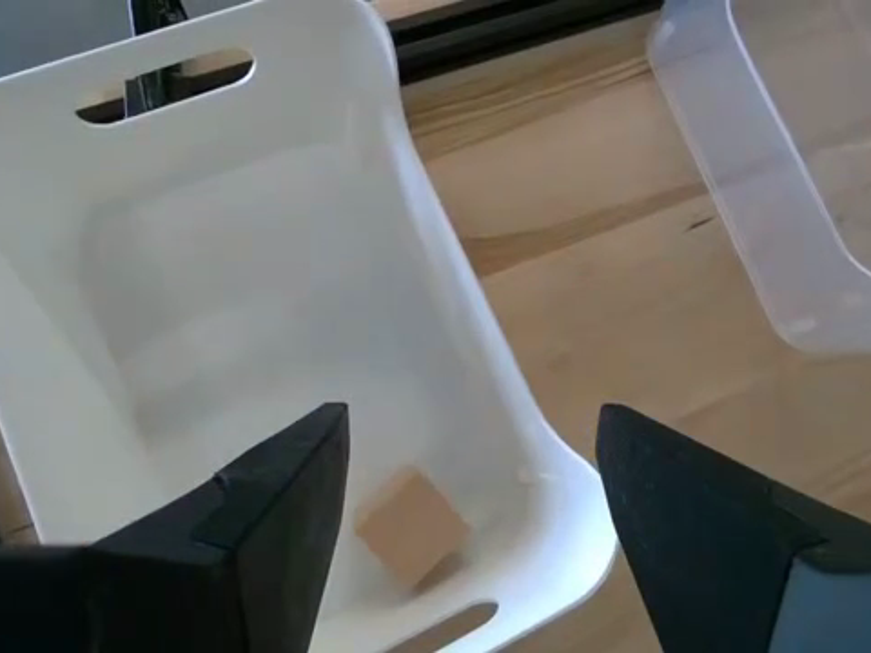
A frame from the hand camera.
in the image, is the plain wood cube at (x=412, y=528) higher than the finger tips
No.
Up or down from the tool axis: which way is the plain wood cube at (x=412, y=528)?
It's down in the gripper's frame.
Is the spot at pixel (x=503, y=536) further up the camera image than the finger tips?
No.
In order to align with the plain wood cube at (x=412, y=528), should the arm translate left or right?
Left.
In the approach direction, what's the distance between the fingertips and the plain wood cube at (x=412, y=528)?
Estimated 3.4 in.
